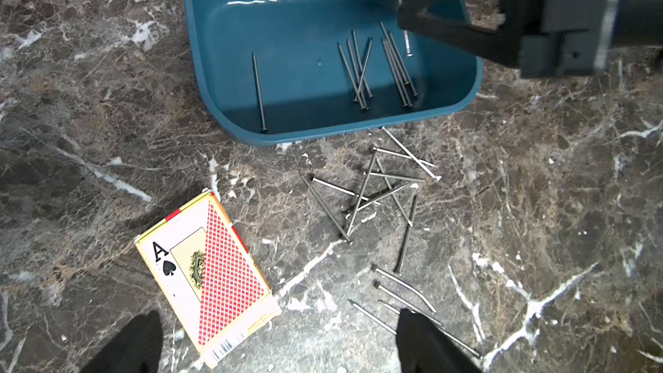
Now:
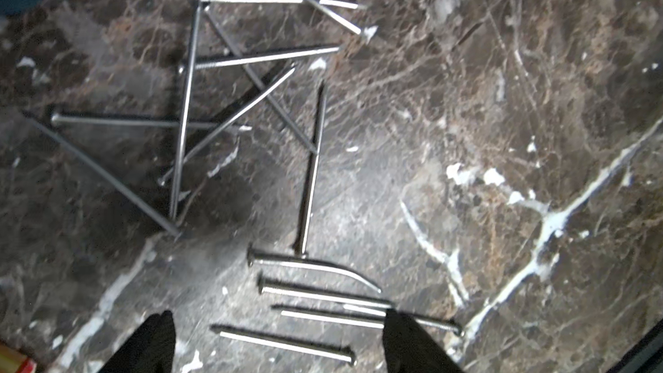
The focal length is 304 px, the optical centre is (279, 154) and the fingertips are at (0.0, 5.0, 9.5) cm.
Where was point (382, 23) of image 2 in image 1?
[443, 175]
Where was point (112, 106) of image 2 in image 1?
[330, 180]
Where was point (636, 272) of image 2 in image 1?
[593, 363]
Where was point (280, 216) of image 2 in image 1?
[389, 252]
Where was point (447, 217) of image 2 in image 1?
[472, 282]
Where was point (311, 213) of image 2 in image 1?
[404, 255]
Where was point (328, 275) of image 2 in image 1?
[409, 293]
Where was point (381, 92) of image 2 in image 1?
[441, 206]
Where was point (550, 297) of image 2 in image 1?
[536, 359]
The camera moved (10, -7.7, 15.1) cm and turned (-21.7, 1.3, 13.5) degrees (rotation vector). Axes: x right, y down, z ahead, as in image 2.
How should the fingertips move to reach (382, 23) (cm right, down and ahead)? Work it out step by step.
Same point in image 1: (443, 175)
Lens distortion: small
Without the rotation = (443, 175) rotated by (21.7, -1.3, -13.5) degrees = (432, 16)
Shift in x = 432 - 382 = 50 px
Pixels from centre = 432 - 279 = 153 px
Depth = (focal length * move right - pixels from centre * move ahead) / shift = (304 * 10 - 153 * 15.1) / 50 = (3040 - 2310.3) / 50 = 729.7 / 50 = 14.6 cm
Right of the camera: about 5.0 cm
Down from the camera: about -5.9 cm
Offset = (right, down, depth) - fingertips = (5.0, -5.9, 14.6) - (0.0, 5.0, 9.5) = (5.0, -10.9, 5.1) cm
Would closing now pinch that exact spot? no
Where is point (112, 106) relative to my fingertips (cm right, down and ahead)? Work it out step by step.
Same point in image 1: (330, 180)
Lens distortion: small
Without the rotation = (330, 180) rotated by (21.7, -1.3, -13.5) degrees = (316, 51)
Shift in x = 316 - 112 = 204 px
Pixels from centre = 316 - 279 = 37 px
Depth = (focal length * move right - pixels from centre * move ahead) / shift = (304 * 10 - 37 * 15.1) / 204 = (3040 - 558.7) / 204 = 2481.3 / 204 = 12.2 cm
Right of the camera = (x - centre x) * depth / focal length = (112 - 279) * 12.2 / 304 = -6.7 cm
Down from the camera = (y - centre y) * depth / focal length = (106 - 154) * 12.2 / 304 = -1.9 cm
Offset = (right, down, depth) - fingertips = (-6.7, -1.9, 12.2) - (0.0, 5.0, 9.5) = (-6.7, -6.9, 2.7) cm
Would closing now pinch that exact spot? no
